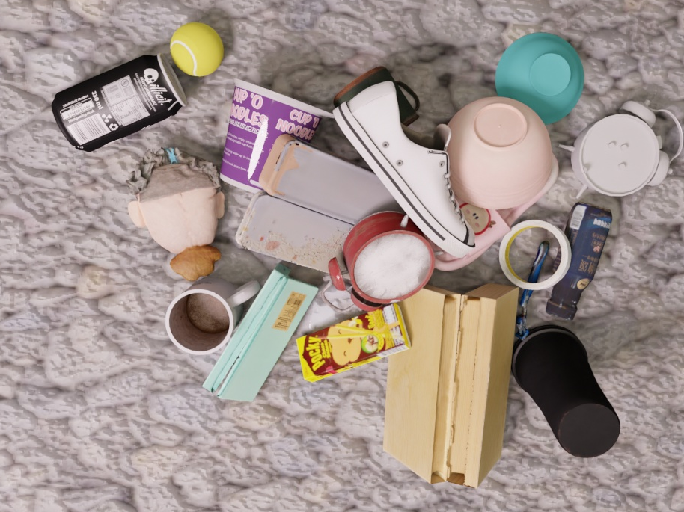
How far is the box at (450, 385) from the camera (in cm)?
91.1
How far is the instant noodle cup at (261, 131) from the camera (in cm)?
86.0
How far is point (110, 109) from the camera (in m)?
0.821
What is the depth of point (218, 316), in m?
0.853
